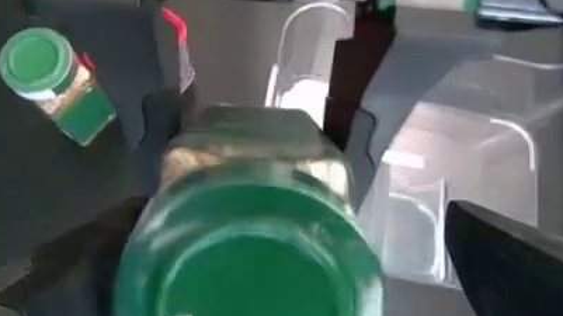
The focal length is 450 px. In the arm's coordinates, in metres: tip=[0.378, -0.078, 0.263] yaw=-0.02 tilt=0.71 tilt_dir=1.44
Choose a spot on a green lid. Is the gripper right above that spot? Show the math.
Green lid: pixel (247, 297)
Spot straight below the gripper: (302, 218)
Gap right in the picture ≈ -0.016 m
Gap up in the picture ≈ -0.018 m
Picture right, in the arm's axes = (cos(yaw), sin(yaw)) = (cos(-0.02), sin(-0.02)) = (1.000, -0.020)
Picture up, in the arm's axes = (-sin(yaw), cos(yaw)) = (0.020, 1.000)
Move = gap right × picture right + gap up × picture up = -0.016 × (1.000, -0.020) + (-0.018) × (0.020, 1.000) = (-0.016, -0.018) m
Goal = tip + move = (0.378, -0.078) + (-0.016, -0.018) = (0.362, -0.096) m
Distance to move = √((-0.016)² + (-0.018)²) = 0.024 m
Lined up (within 0.02 m)? 0.024 ≥ 0.02, so no
